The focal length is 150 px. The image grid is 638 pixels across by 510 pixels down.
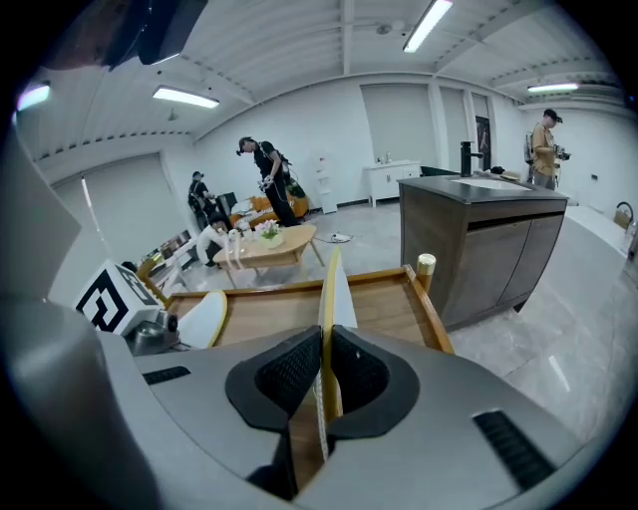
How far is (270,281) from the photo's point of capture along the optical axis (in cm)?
150.1

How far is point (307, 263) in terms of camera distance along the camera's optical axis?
1.63 metres

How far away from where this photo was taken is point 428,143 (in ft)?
7.99

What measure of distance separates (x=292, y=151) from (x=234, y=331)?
3.42 m

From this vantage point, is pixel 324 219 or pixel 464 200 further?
pixel 324 219

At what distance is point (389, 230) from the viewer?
6.114 feet

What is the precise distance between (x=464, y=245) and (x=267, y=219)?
3.14m

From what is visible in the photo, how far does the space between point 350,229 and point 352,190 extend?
1.41 m

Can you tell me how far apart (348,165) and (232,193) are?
2818 millimetres

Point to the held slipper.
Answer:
(332, 290)

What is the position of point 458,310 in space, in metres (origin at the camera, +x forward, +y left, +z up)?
(0.491, -0.548, -0.234)

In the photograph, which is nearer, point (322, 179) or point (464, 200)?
point (464, 200)

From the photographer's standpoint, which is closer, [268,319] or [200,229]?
[268,319]

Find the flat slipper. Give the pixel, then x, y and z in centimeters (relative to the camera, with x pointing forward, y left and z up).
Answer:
[204, 320], at (23.3, 23.9, -12.9)

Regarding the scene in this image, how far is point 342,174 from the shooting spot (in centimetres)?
292.4

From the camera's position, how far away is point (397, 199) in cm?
296.5

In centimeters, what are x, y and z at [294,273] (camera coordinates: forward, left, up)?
(152.4, 33.4, -19.6)

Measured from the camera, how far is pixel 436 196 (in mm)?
389

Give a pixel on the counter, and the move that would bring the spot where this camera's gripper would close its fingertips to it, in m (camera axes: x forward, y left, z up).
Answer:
[268,309], offset (0.141, 0.096, -0.044)

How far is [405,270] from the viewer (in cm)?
22.5
